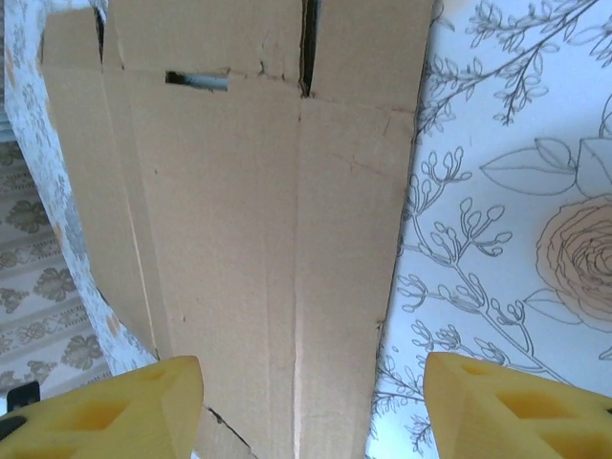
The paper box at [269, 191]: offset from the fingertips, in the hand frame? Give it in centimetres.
2.1 cm left, 0.7 cm up and 11.4 cm forward, relative to the hand.
